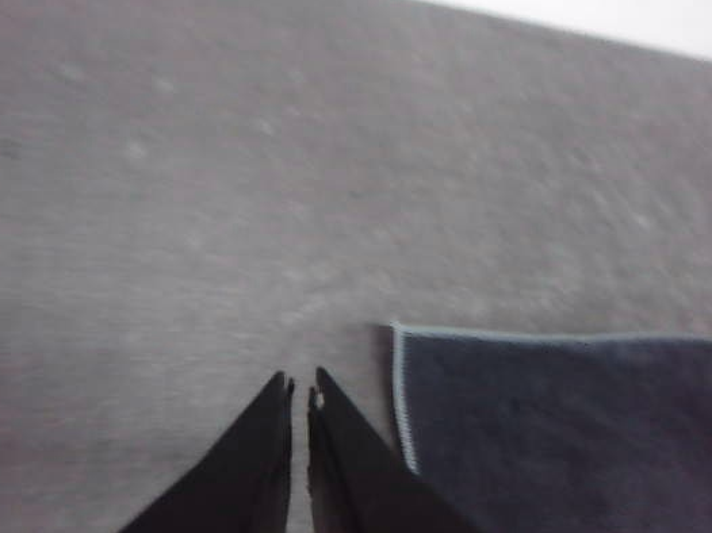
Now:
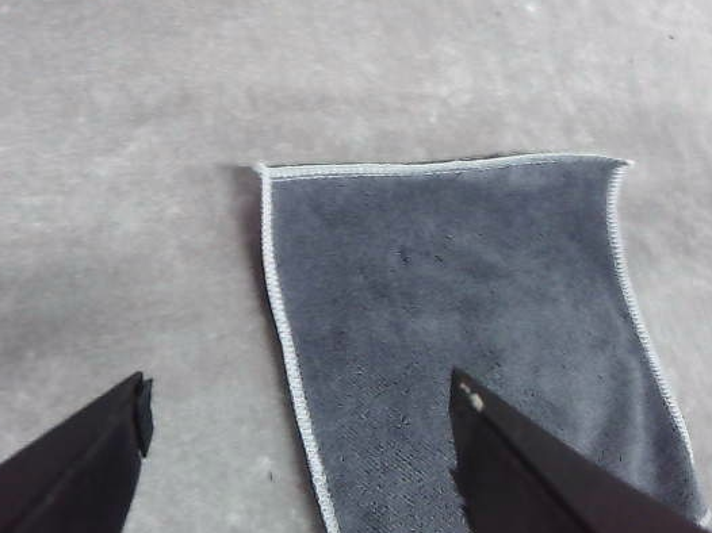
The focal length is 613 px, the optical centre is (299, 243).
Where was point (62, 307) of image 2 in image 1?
hidden
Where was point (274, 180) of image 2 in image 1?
[405, 334]
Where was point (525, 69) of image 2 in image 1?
[635, 268]
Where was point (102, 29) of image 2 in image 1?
[296, 234]
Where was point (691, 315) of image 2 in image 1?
out of view
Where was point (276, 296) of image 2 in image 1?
[404, 420]
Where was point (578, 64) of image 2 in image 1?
[692, 265]
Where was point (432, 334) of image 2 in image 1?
[540, 475]
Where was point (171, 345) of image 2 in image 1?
hidden
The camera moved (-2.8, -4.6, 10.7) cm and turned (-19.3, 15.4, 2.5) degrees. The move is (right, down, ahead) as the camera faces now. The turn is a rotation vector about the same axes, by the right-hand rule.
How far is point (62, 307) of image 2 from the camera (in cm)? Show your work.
Match in image 1: hidden, so can't triangulate
Depth by eye: about 23.0 cm
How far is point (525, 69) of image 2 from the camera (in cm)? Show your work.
Match in image 1: (635, 268)
Lens distortion: small
Corrected for the turn = (635, 268) rotated by (19.3, -15.4, -2.5) degrees = (449, 52)
Parallax in x = 449 - 525 = -76 px
Pixels from centre = 449 - 299 = 150 px
Depth = (focal length * move right - pixels from centre * move ahead) / parallax = (613 * (-2.8) - 150 * 10.7) / (-76) = (-1716.4 - 1605) / (-76) = -3321.4 / (-76) = 43.7 cm
